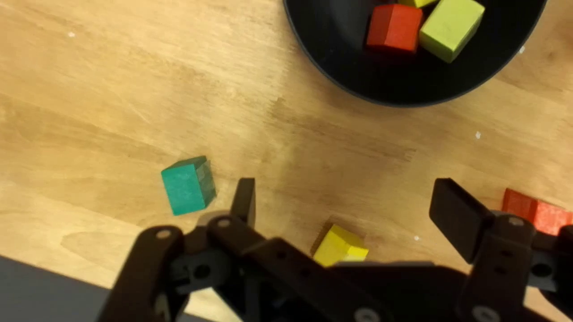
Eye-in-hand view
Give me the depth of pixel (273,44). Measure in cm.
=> Looks like 27.5 cm.
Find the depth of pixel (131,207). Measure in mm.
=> I'd estimate 302 mm.
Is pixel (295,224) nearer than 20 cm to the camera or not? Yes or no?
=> No
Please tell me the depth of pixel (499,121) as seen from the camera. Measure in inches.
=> About 11.3 in from the camera.
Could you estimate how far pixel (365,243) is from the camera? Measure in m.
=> The camera is 0.309 m from pixel (365,243).
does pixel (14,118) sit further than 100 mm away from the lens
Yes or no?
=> Yes
